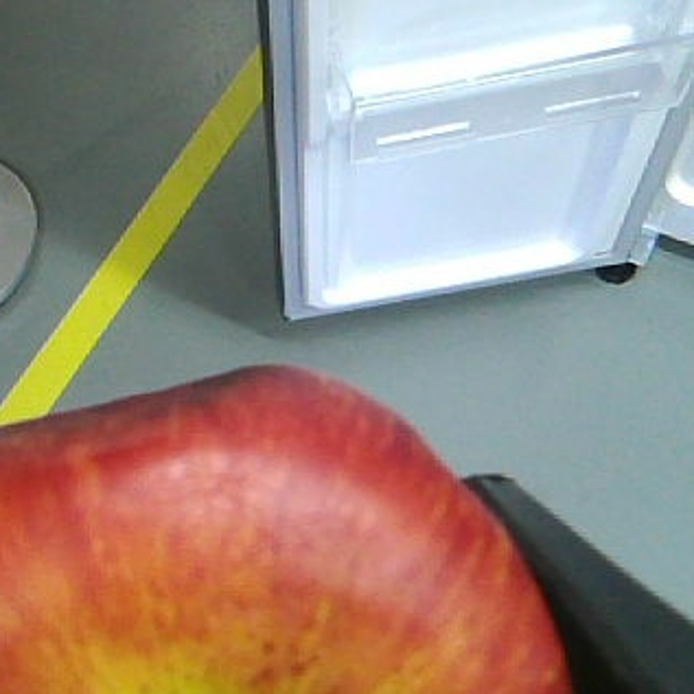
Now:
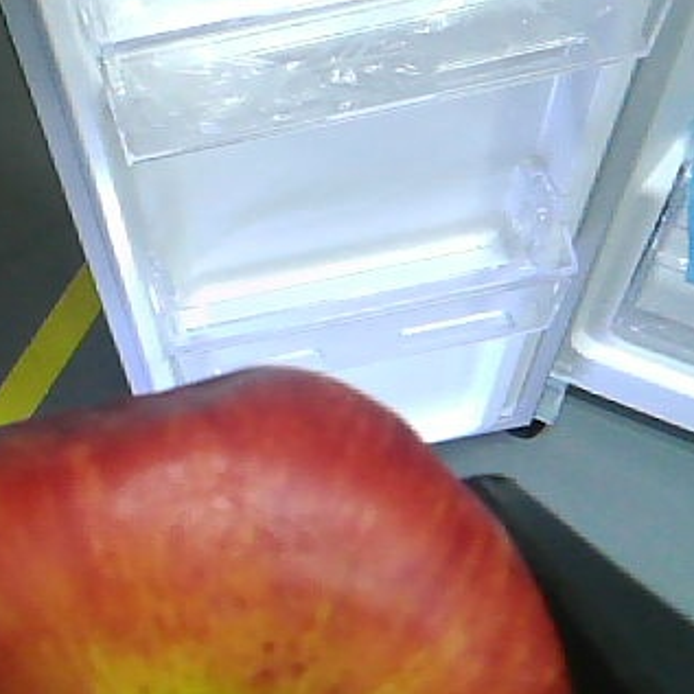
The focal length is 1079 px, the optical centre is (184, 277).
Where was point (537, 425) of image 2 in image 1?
[629, 268]
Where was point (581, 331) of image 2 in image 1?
[676, 175]
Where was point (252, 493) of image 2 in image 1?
moved
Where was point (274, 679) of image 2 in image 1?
moved
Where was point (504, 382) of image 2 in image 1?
[610, 209]
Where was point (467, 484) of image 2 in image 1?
on the gripper
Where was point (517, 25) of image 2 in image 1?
out of view
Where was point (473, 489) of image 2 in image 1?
on the gripper
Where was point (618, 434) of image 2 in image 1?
out of view
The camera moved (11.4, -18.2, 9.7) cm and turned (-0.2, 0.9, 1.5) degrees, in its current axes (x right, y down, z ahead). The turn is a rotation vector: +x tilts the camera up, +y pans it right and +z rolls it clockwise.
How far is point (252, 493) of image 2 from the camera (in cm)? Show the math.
Same point in image 1: it moved, so can't triangulate
Depth by eye ≈ 8.8 cm
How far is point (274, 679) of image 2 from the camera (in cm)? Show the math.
Same point in image 1: it moved, so can't triangulate
Depth by eye ≈ 8.6 cm
